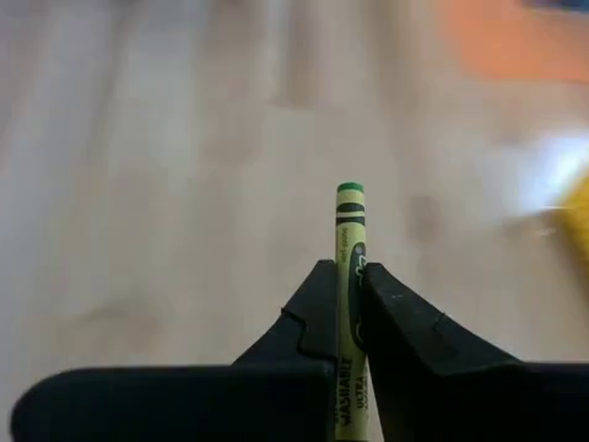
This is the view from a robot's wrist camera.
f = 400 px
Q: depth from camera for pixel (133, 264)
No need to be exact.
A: Looks like 20 centimeters.
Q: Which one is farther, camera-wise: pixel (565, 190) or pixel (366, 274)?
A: Pixel (565, 190) lies farther out.
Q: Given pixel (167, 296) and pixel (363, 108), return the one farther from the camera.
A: Pixel (363, 108), it's more distant.
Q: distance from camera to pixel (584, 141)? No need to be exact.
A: About 31 centimeters from the camera.
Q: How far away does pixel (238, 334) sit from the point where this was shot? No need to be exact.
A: Approximately 19 centimeters.
